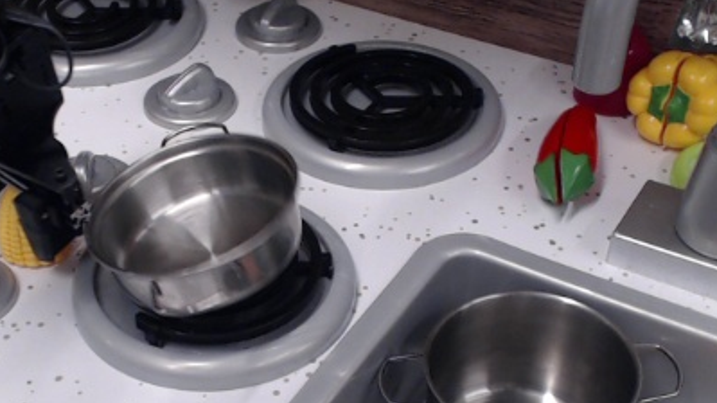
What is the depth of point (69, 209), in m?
0.48
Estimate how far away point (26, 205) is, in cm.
47.9
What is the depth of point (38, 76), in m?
0.47
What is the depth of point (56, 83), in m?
0.48
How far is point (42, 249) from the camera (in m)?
0.51
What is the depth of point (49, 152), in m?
0.47
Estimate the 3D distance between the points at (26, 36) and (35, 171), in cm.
5.6
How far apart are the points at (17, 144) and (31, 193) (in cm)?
2.2
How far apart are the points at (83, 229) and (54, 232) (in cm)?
2.7
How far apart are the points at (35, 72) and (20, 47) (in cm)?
1.7
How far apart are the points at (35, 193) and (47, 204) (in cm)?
0.8
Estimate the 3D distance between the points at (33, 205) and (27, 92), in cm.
4.8
